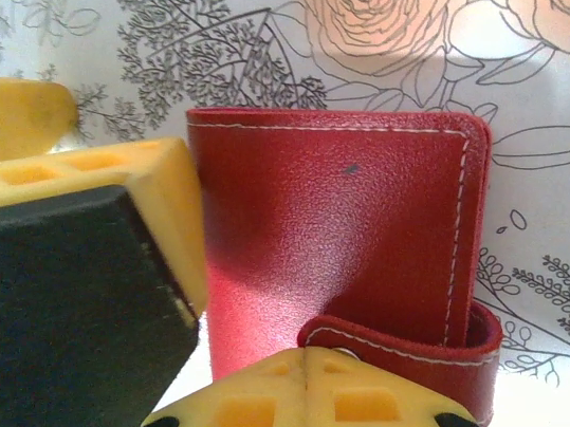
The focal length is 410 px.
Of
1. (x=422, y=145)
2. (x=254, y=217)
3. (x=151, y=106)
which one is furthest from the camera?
(x=151, y=106)

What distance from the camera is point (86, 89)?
0.512ft

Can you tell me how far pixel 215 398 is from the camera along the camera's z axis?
0.07m

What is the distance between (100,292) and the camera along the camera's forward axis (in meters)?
0.06

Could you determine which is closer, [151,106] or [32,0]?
[151,106]

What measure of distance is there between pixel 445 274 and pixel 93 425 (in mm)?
68

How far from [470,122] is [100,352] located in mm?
72

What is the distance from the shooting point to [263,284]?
0.10 m

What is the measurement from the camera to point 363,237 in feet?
0.28

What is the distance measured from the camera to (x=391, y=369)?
0.08 metres

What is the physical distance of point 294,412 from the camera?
64mm

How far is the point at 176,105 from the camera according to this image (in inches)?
5.18

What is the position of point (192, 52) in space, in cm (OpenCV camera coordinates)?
(-2.7, -4.8, 12.2)

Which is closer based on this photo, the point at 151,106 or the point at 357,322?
the point at 357,322

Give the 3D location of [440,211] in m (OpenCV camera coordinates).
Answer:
(0.029, 0.000, 0.077)

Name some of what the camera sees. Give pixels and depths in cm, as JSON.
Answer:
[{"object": "card holder", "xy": [329, 231], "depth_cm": 9.0}]

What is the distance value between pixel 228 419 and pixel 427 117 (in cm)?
6.4

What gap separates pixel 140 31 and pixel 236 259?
0.08m
